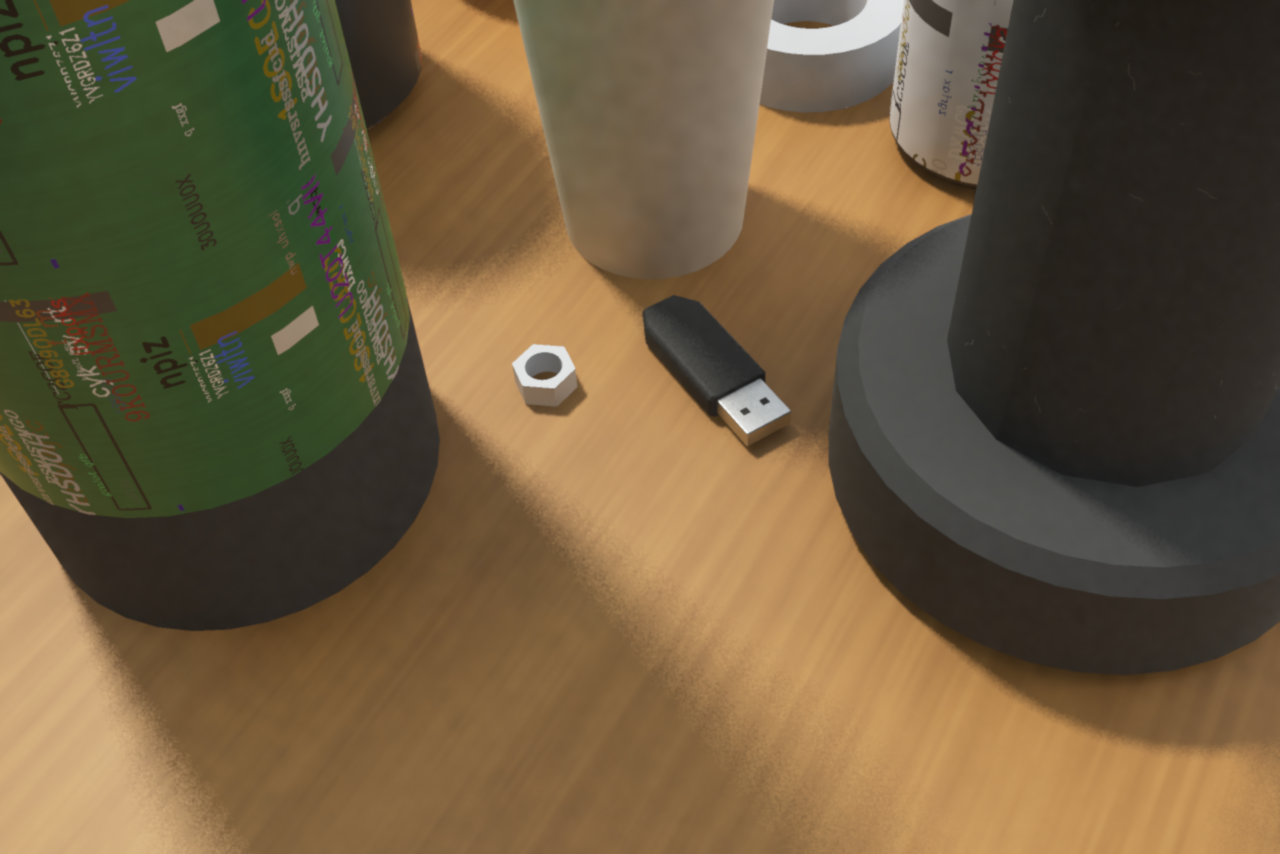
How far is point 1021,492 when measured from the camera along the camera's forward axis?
248mm

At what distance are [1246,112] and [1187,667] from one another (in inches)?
4.79

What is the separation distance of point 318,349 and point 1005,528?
12.7cm

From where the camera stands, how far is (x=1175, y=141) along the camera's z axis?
0.190m

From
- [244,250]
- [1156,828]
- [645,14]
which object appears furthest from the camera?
[645,14]

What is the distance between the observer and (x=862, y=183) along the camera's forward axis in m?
0.356

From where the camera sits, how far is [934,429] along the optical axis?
25.8 centimetres

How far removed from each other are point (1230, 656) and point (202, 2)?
0.715 feet

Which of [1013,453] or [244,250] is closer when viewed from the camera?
[244,250]

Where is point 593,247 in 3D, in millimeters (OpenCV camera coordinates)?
(-12, -45, 335)

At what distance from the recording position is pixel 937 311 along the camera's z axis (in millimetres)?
277

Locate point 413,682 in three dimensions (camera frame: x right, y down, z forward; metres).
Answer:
(-0.045, 0.051, 0.267)

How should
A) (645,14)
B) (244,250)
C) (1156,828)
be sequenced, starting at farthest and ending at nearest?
(645,14) → (1156,828) → (244,250)

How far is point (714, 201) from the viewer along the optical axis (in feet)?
1.053

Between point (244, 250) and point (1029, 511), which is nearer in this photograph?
point (244, 250)

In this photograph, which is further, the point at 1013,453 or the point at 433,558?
the point at 433,558

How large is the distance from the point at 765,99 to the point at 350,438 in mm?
177

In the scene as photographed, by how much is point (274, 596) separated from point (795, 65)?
0.651 ft

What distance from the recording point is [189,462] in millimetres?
236

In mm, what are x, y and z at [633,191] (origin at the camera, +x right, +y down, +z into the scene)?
(-2, -54, 312)

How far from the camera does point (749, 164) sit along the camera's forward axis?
1.077ft

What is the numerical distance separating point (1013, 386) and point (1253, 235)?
0.176 ft

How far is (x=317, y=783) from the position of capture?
255mm
